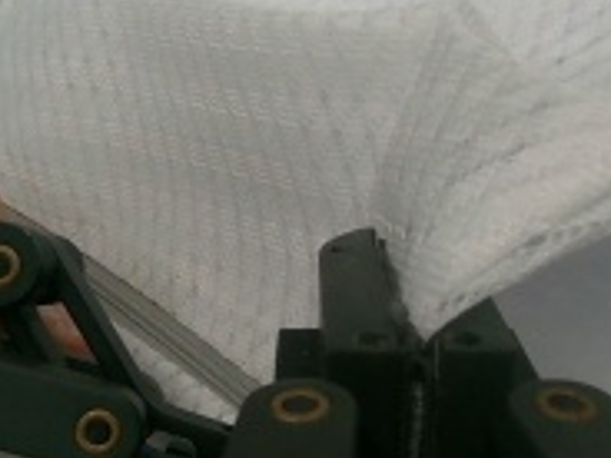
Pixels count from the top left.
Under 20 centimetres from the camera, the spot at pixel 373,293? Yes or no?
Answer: yes
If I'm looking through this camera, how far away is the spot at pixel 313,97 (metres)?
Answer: 0.164 metres
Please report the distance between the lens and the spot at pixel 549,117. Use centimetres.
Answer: 11.9 centimetres
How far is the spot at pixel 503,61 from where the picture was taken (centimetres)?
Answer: 13.7 centimetres
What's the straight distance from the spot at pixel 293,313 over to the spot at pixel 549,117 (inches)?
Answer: 2.5 inches
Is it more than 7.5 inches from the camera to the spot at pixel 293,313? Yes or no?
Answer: no
